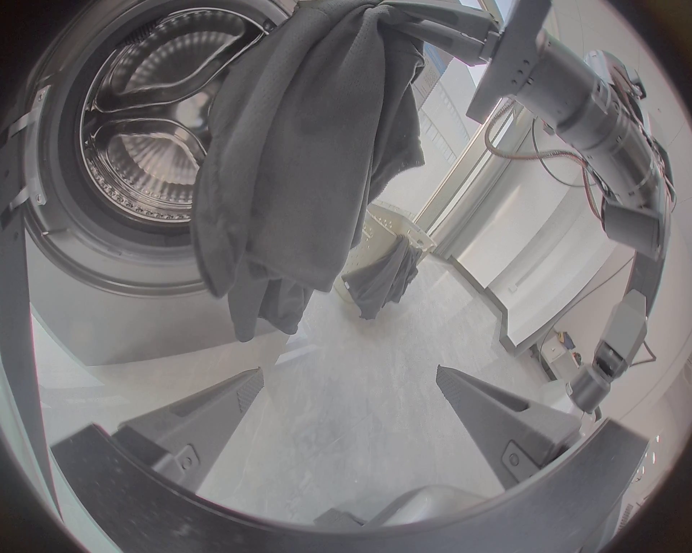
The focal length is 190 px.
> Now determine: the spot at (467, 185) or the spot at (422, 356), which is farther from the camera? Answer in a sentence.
The spot at (467, 185) is farther.
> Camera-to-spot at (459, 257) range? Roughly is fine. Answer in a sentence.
It's about 2.1 m away.
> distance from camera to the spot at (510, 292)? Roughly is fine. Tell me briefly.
Maybe 1.9 m.
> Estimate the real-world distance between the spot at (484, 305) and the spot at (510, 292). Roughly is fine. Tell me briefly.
Approximately 0.6 m.
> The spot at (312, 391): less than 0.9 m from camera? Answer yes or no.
Yes
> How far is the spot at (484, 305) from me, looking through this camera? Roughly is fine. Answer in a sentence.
The camera is 1.8 m from the spot at (484, 305).
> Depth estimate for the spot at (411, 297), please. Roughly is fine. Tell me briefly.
Looks like 1.1 m.
